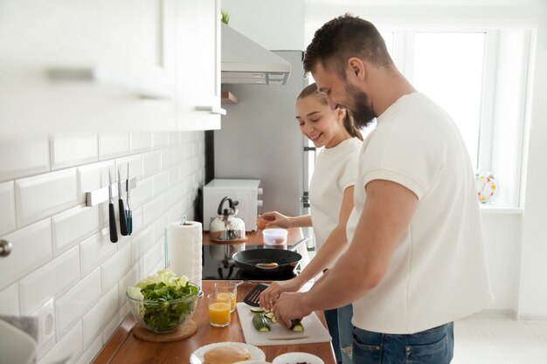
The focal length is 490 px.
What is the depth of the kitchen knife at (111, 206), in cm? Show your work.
Edges: (108, 171), (115, 243)
True span across the view ≈ 19.4 cm
Span in pixels = √((115 - 108)² + (243 - 171)²) = 72 px
Distance from the camera = focal length · true span / span in pixels = 490 · 19.4 / 72 = 132.0 cm
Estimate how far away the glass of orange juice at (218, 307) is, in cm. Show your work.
Edges: (219, 292), (219, 327)
True span across the view ≈ 10.7 cm
Span in pixels = 327 - 292 = 35 px
Distance from the camera = focal length · true span / span in pixels = 490 · 10.7 / 35 = 149.8 cm
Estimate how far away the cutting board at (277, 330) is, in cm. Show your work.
Edges: (239, 323), (330, 337)
True span across the view ≈ 26.7 cm
Span in pixels = √((330 - 239)² + (337 - 323)²) = 92 px
Distance from the camera = focal length · true span / span in pixels = 490 · 26.7 / 92 = 142.2 cm
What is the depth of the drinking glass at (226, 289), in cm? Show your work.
Edges: (231, 281), (231, 312)
True span across the view ≈ 10.0 cm
Span in pixels = 312 - 281 = 31 px
Distance from the camera = focal length · true span / span in pixels = 490 · 10.0 / 31 = 158.1 cm
